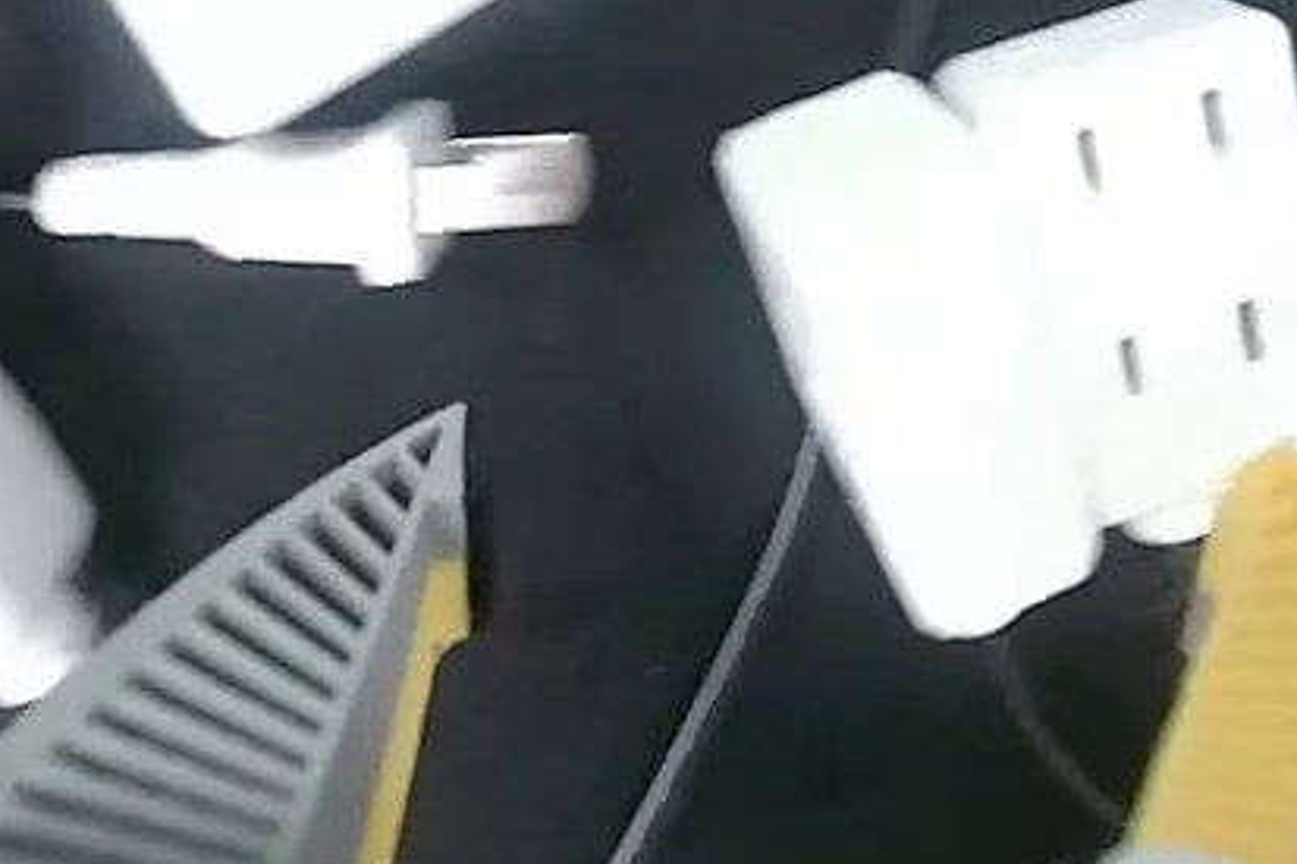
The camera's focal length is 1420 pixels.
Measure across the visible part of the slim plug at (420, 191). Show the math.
True size ≈ 5.1 cm
Endpoints: (126, 239), (592, 164)
Size in the image = sqrt((592 - 126)^2 + (239 - 164)^2) = 472 px
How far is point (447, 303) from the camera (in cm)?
15.5
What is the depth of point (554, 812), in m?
0.174
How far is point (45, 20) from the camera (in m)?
0.144
